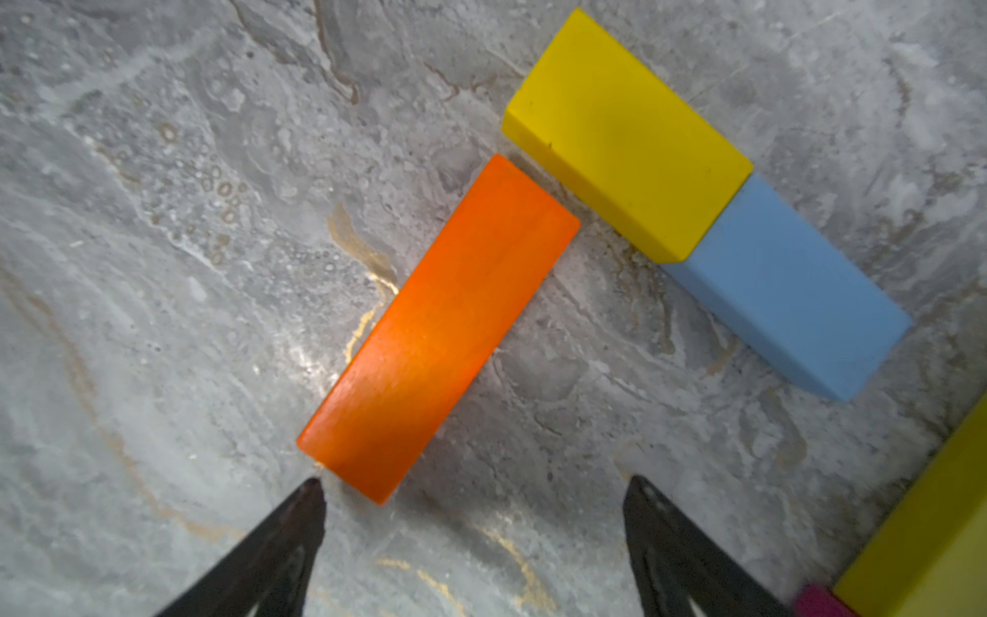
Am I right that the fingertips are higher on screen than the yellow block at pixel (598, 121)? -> no
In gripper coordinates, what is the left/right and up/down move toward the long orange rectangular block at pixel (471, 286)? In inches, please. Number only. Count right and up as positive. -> [-0.1, 2.0]
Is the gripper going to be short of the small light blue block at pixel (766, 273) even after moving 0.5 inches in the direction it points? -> yes
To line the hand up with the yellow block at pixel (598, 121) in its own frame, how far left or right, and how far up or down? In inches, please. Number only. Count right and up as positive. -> [1.2, 3.4]
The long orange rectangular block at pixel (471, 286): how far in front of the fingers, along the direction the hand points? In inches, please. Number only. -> 0.8
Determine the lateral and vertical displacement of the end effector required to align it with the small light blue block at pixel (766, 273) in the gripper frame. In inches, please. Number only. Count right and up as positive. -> [3.0, 2.1]
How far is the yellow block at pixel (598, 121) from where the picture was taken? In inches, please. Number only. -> 3.5
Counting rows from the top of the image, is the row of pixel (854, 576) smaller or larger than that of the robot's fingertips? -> larger
